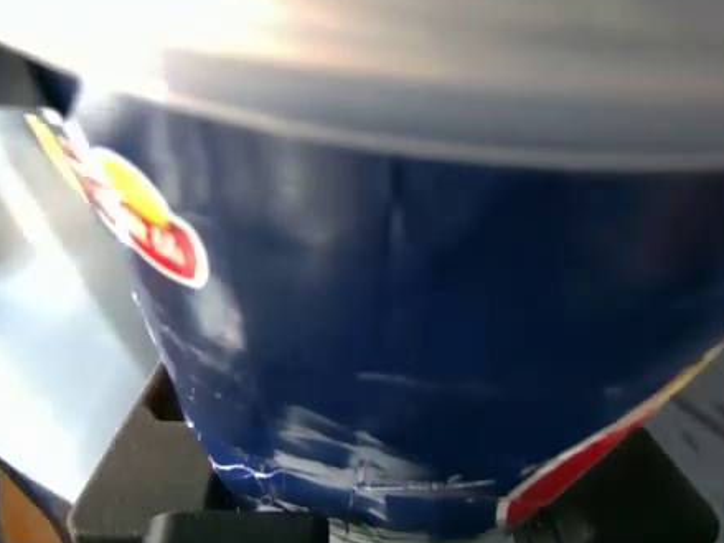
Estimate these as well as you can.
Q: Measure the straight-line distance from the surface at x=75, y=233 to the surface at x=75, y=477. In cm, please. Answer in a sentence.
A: My estimate is 19.4 centimeters.
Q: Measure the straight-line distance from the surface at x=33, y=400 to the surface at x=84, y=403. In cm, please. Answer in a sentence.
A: My estimate is 3.4 centimeters.
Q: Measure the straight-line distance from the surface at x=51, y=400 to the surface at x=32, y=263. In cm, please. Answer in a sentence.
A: My estimate is 12.4 centimeters.
